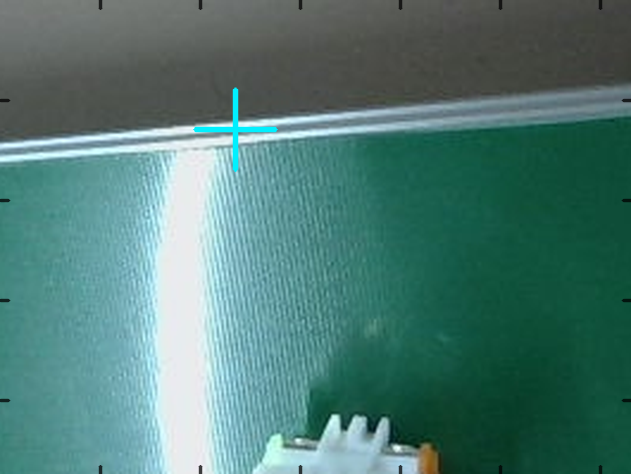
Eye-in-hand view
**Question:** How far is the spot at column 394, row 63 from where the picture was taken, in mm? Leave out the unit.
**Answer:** 264

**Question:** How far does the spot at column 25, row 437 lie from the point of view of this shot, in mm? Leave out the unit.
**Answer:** 242

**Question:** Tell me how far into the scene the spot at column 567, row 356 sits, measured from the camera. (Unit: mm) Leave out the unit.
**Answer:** 207

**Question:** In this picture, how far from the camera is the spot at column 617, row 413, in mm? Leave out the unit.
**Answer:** 208

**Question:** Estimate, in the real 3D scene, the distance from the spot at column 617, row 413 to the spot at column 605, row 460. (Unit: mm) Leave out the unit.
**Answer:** 10

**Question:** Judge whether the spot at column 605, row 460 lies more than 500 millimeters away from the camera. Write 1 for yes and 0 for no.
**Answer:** 0

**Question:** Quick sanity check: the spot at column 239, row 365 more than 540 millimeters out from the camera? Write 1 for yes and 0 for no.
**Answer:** 0

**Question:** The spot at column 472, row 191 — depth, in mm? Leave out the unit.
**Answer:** 202

